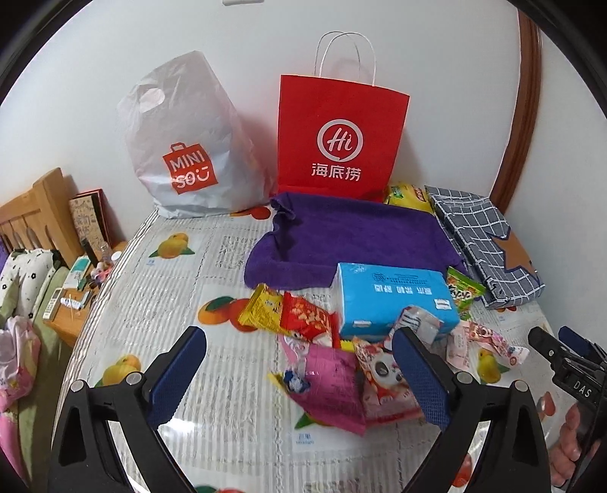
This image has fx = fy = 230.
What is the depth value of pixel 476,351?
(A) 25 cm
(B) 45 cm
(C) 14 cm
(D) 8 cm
(A)

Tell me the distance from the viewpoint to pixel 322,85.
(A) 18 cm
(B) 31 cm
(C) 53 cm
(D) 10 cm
(B)

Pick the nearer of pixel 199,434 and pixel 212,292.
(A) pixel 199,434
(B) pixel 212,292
(A)

